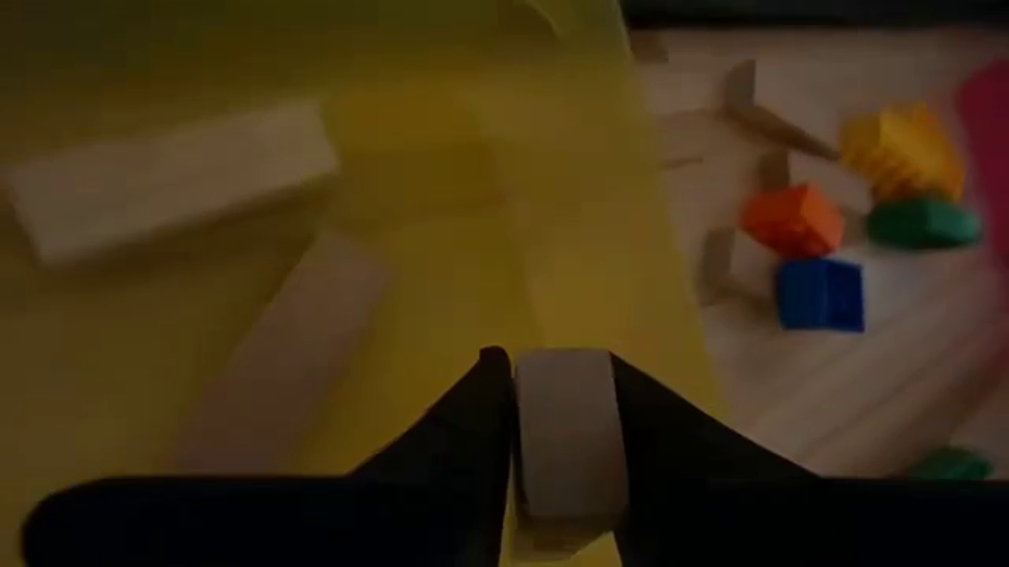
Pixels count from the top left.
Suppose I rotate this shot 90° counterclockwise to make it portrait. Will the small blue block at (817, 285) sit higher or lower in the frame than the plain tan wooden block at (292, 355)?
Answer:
Higher.
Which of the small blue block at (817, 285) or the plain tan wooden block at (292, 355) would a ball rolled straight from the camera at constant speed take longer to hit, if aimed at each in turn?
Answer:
The small blue block.
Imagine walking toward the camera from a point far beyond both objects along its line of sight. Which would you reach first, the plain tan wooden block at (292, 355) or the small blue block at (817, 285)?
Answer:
The small blue block.
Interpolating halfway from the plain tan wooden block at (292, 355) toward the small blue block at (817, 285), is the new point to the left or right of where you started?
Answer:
Right.
